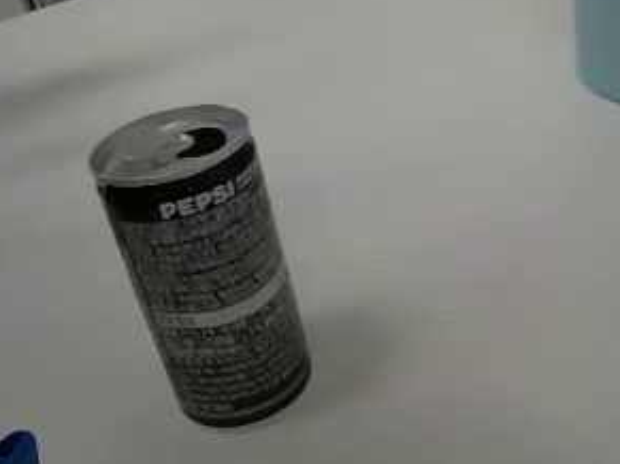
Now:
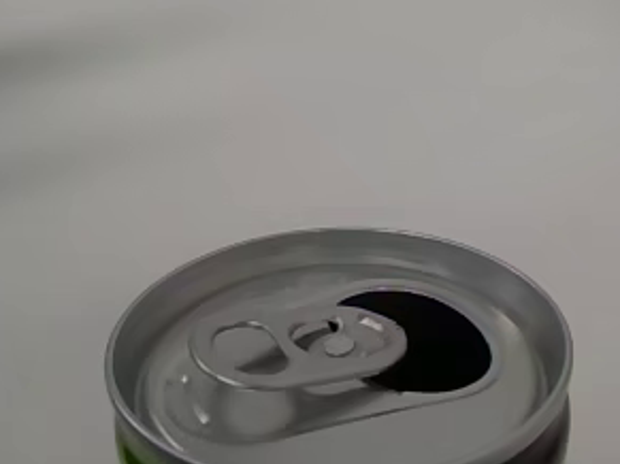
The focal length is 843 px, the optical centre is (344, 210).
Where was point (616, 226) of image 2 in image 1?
[466, 149]
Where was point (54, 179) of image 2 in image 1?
hidden
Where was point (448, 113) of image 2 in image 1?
[379, 91]
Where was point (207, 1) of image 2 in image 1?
[228, 30]
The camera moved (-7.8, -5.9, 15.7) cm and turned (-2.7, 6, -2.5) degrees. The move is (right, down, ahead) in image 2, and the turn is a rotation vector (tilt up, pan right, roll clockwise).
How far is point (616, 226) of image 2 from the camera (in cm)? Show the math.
Match in image 1: (466, 149)
Lens distortion: small
Without the rotation = (466, 149) rotated by (2.7, -6, 2.5) degrees = (381, 113)
Disparity in x = 381 - 616 = -235 px
Pixels from centre = 381 - 344 = 37 px
Depth = (focal length * move right - pixels from centre * move ahead) / disparity = (843 * (-7.8) - 37 * 15.7) / (-235) = (-6575.4 - 580.9) / (-235) = -7156.3 / (-235) = 30.5 cm
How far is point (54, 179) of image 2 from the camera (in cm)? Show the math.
Match in image 1: hidden, so can't triangulate
Depth by eye ~ 35.9 cm
